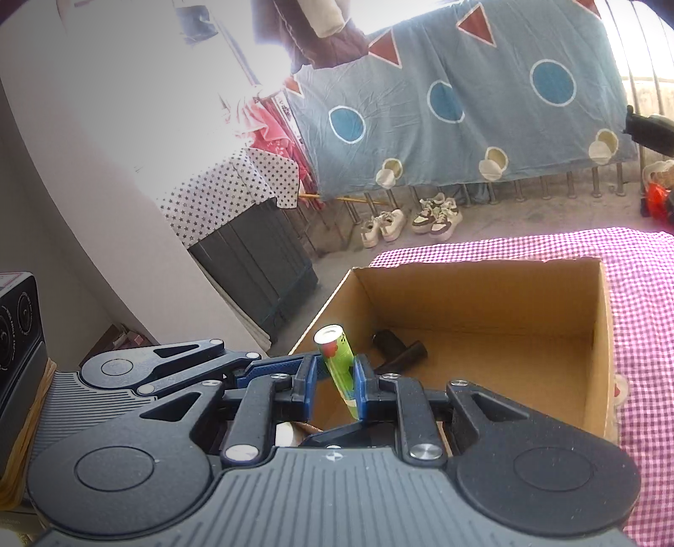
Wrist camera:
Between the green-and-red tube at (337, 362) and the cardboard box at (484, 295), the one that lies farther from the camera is the cardboard box.
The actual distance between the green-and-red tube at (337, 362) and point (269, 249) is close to 1.207 m.
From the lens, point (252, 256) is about 1.237 m away.
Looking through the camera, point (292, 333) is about 1.346 m away.
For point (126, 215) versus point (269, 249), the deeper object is point (269, 249).
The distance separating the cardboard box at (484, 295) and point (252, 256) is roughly 1.059 m.
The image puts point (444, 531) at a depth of 0.038 m.
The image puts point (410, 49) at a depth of 1.048 m.
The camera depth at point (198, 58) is 1.546 m.
